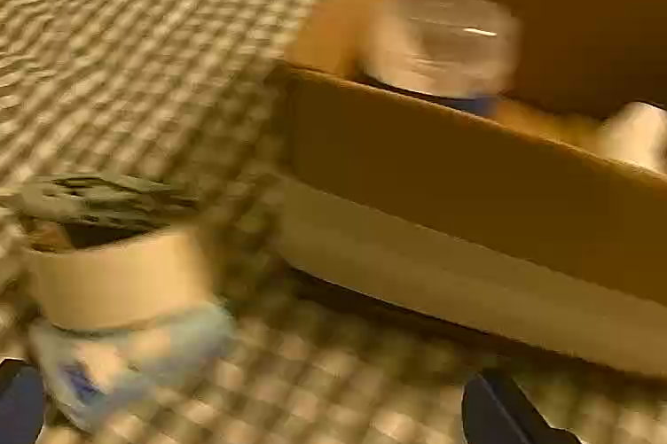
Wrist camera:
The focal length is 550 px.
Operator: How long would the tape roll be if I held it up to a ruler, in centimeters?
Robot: Approximately 6.9 centimeters
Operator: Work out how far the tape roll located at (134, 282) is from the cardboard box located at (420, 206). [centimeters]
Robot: Approximately 10.1 centimeters
